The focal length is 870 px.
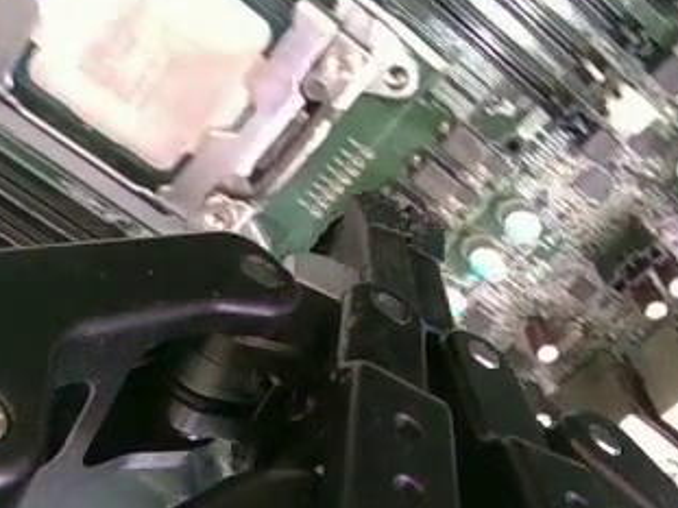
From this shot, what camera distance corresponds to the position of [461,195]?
0.683 feet

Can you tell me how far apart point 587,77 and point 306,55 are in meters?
0.061

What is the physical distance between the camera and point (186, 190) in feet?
0.664

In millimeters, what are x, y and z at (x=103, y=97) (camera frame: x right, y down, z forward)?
(-52, -34, 190)

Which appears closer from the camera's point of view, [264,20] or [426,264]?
[426,264]

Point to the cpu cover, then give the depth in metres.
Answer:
(273,142), 0.199 metres

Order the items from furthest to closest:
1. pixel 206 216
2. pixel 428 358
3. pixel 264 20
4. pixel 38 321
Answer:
pixel 206 216 > pixel 264 20 > pixel 428 358 > pixel 38 321

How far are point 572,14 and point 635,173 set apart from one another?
0.043 metres

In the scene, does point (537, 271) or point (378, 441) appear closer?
point (378, 441)

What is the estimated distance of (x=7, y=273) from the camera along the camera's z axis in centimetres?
8.6

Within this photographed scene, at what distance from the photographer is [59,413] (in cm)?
9.1

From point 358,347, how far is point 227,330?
1.6 cm

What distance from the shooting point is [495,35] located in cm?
19.1

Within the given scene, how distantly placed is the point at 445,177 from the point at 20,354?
137mm

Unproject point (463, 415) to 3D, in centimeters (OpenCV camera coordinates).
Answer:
(1.6, 2.1, 11.0)

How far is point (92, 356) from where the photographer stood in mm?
88

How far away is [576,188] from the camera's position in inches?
8.24

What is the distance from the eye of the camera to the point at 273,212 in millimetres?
212
